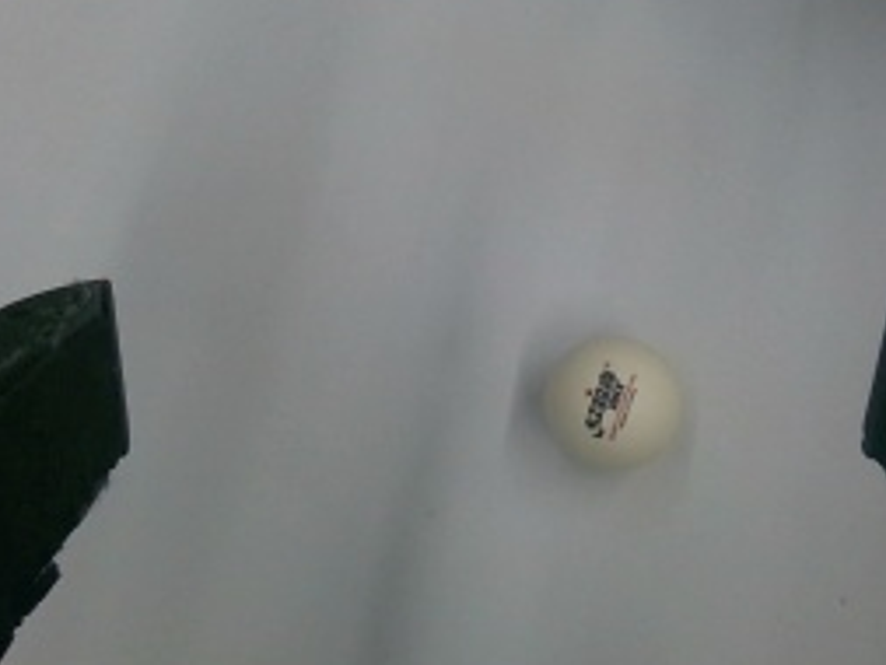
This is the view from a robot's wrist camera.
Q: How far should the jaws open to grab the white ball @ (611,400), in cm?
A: 3.8 centimetres
